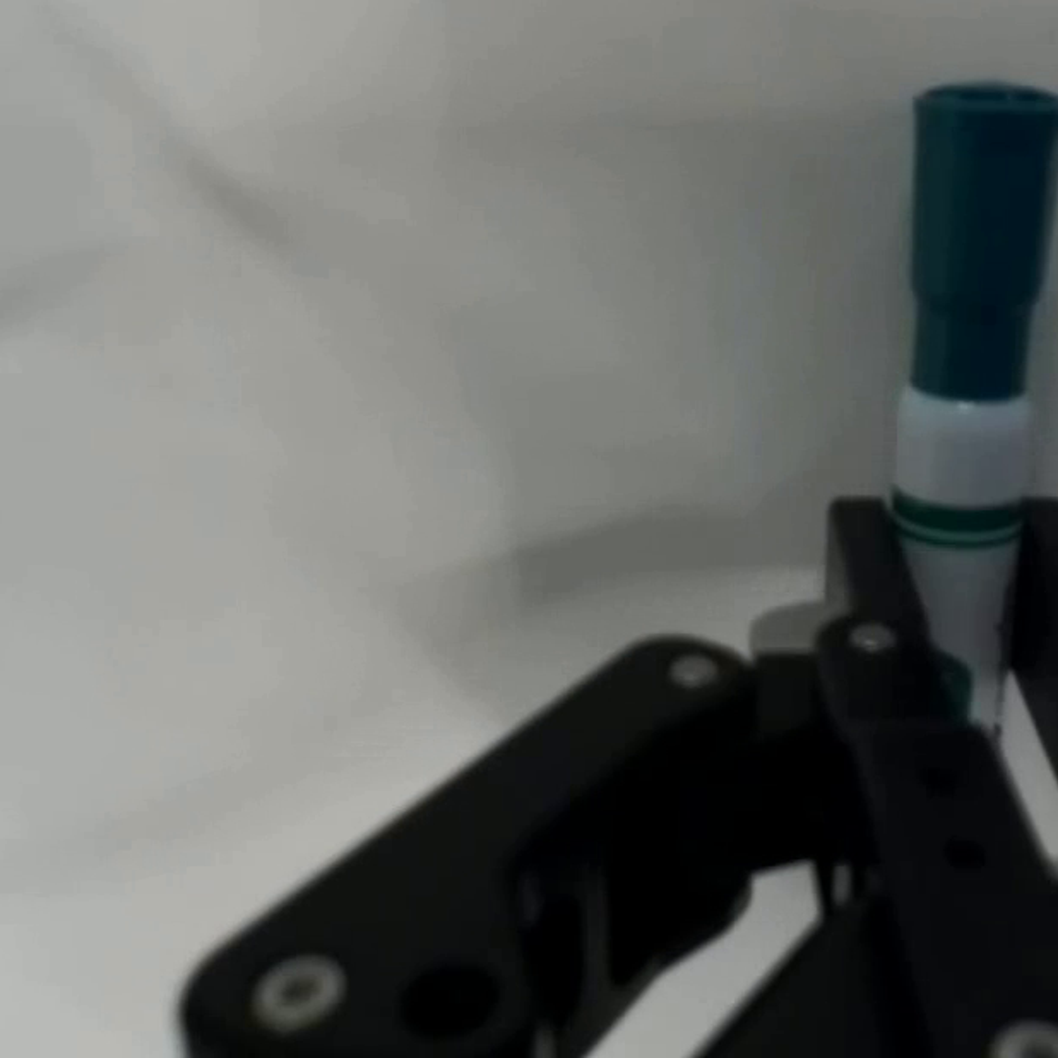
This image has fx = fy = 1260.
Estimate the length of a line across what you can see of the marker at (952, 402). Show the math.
Actual size ≈ 1.6 cm
Edges: (900, 396), (1031, 411)
Size in the image = √((1031 - 900)² + (411 - 396)²) = 132 px
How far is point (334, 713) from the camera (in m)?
0.20
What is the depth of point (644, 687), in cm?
11.6
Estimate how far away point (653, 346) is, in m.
0.18
